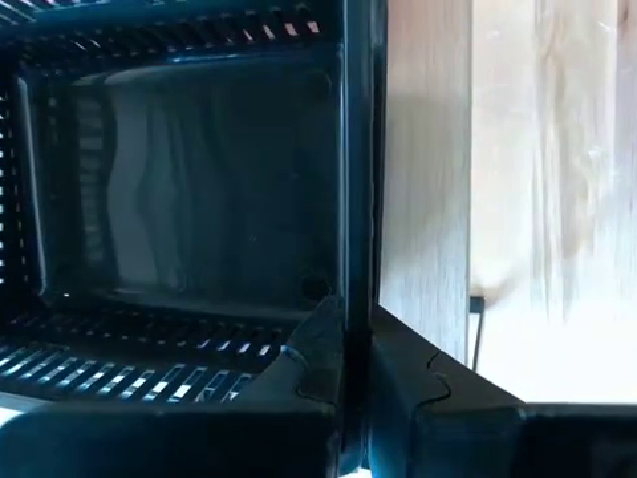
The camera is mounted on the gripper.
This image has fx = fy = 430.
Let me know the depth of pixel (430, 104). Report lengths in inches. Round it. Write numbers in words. Six inches.
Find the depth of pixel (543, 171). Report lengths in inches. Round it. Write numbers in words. Eleven inches.
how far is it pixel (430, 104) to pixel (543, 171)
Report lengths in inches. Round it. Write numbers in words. Six inches.
